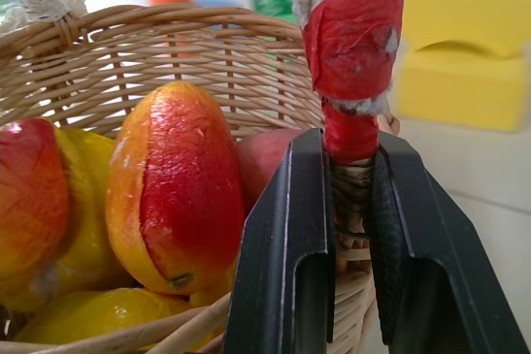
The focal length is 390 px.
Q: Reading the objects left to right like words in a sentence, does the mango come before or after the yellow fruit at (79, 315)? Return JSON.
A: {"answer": "after"}
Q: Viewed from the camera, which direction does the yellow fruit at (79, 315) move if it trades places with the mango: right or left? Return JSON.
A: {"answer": "right"}
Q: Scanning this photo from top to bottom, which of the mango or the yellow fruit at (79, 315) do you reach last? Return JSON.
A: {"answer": "the yellow fruit"}
